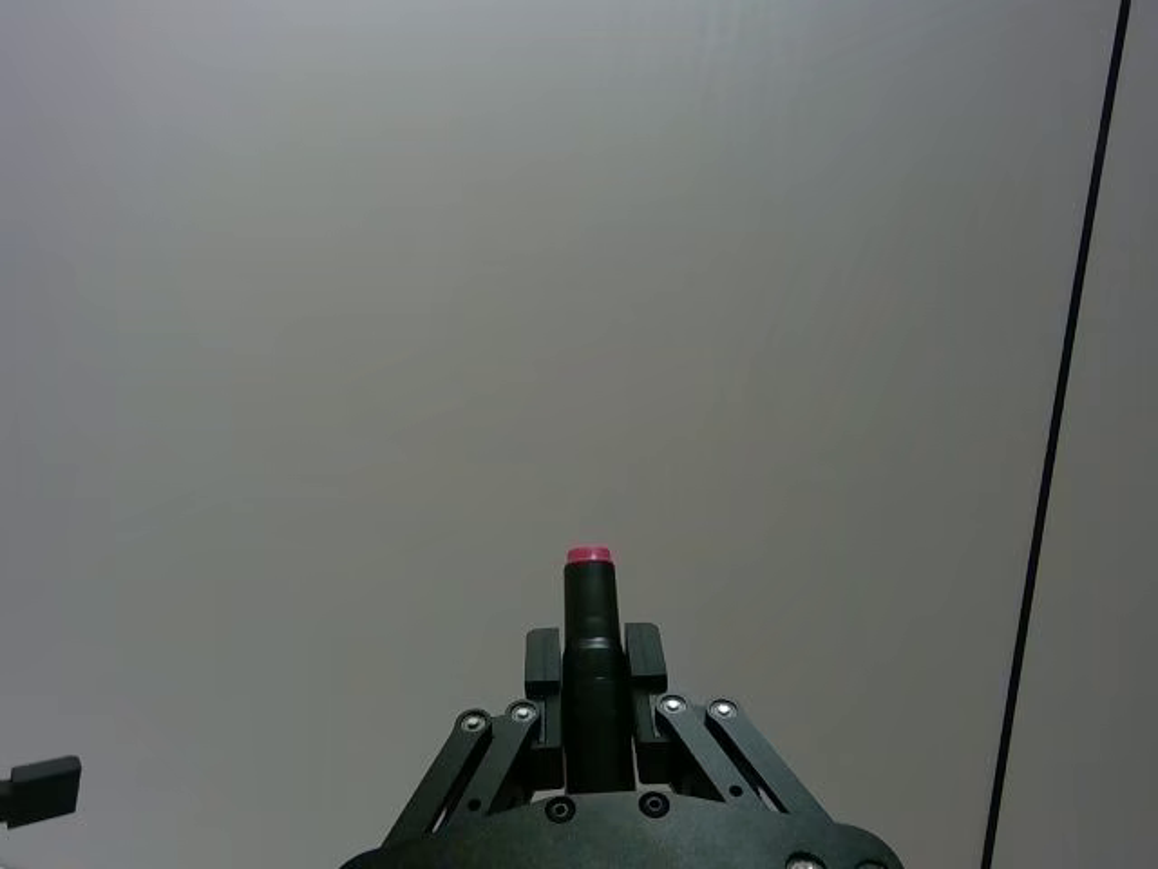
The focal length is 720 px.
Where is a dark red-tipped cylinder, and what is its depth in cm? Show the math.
Location: (597, 683)
Opposite edges: (563, 671), (626, 667)
Apparent size = √((626 − 563)² + (671 − 667)²) = 63 px
Physical size ≈ 1.3 cm
Distance from the camera = focal length × physical size ÷ apparent size = 720 × 1.3 ÷ 63 = 14.9 cm
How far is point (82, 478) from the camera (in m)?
0.457
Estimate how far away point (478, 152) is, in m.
0.397
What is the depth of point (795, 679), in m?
0.339
